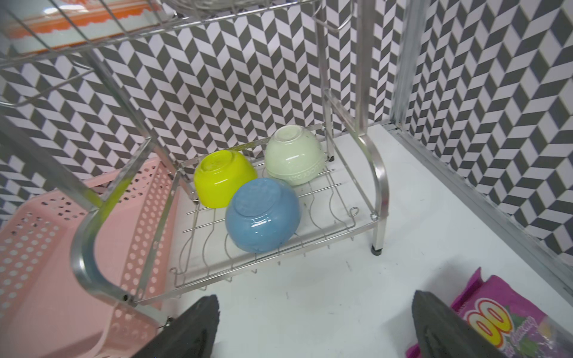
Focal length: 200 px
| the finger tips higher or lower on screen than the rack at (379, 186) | lower |
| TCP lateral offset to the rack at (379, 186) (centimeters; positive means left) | -9.3 |
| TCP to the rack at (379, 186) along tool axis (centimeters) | 13.3 |
